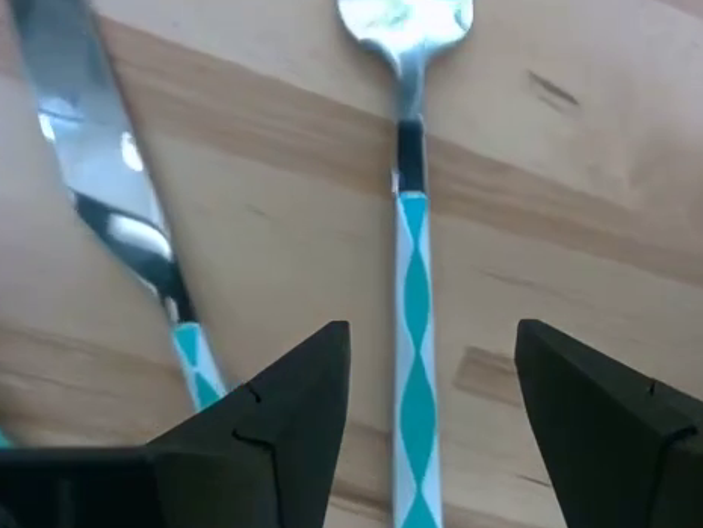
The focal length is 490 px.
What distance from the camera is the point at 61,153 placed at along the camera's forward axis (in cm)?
11.8

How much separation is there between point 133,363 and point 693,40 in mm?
156

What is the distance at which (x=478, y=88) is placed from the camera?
0.11m

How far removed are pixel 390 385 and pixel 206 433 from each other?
0.07m

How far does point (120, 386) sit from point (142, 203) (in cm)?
4.7

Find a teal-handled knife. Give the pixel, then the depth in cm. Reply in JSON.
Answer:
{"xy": [121, 204], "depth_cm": 11.8}

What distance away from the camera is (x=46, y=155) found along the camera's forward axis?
12.0 centimetres

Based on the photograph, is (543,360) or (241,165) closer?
(543,360)

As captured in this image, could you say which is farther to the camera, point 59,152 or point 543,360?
point 59,152

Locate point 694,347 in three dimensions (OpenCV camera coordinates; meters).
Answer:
(0.088, 0.021, 0.117)

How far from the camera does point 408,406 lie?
12.1 cm

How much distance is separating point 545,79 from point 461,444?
94mm

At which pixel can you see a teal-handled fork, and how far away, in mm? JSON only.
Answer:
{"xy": [413, 309], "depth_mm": 117}

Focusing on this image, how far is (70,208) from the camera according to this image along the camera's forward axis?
4.82 inches

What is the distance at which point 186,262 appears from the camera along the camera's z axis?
123 millimetres

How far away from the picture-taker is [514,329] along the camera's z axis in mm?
121

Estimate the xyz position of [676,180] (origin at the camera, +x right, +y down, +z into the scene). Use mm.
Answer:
(80, -21, 114)

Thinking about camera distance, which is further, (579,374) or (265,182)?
(265,182)

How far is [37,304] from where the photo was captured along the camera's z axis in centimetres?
12.5
